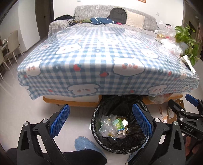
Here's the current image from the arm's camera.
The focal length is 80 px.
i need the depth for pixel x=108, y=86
10.9 inches
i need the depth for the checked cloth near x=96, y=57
8.8 inches
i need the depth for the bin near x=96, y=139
9.6 inches
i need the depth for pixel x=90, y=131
18.6 inches
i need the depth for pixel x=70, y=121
20.0 inches
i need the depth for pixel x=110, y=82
10.3 inches
